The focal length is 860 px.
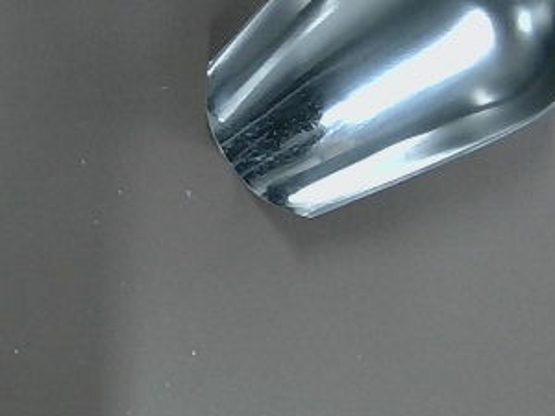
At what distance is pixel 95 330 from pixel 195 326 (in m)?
0.04

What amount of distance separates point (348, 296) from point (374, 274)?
0.01 metres

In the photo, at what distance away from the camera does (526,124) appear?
1.032 feet

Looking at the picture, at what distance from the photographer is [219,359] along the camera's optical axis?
337 millimetres

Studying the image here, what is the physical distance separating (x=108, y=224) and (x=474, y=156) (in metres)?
0.15

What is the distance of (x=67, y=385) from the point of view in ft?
1.09

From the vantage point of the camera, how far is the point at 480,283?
344 mm

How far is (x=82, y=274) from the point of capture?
332mm

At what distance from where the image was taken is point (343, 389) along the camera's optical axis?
0.34 meters

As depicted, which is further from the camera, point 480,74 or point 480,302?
point 480,302

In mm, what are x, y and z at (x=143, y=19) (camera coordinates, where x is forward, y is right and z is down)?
(332, -53, -74)

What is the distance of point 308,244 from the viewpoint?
1.111 ft

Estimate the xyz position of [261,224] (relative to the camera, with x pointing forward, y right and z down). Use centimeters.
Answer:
(33.7, -0.6, 0.7)

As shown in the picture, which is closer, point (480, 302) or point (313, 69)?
point (313, 69)

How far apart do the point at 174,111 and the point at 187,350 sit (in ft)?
0.31

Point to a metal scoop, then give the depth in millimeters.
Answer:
[415, 34], 318 millimeters

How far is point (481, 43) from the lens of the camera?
1.047 ft
